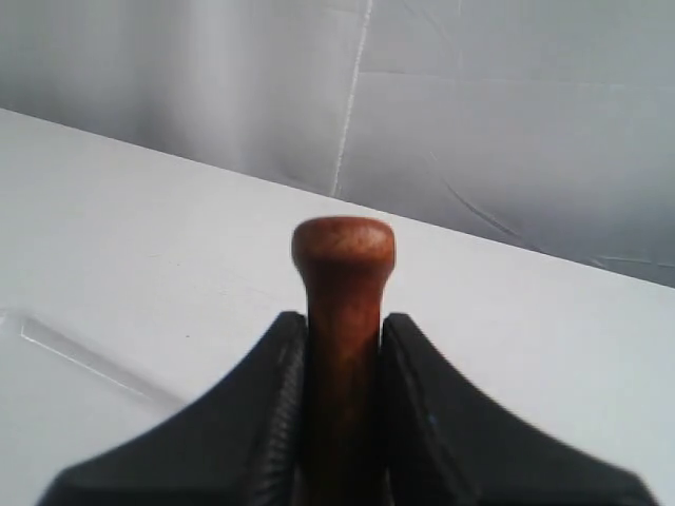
The real-world distance between pixel (490,128) and the pestle located at (344,305) is approximately 22.4 inches.
Out of the pestle located at (344,305) and pixel (146,208), the one further from the camera is pixel (146,208).
The scene depth at pixel (612,440) is 13.0 inches.
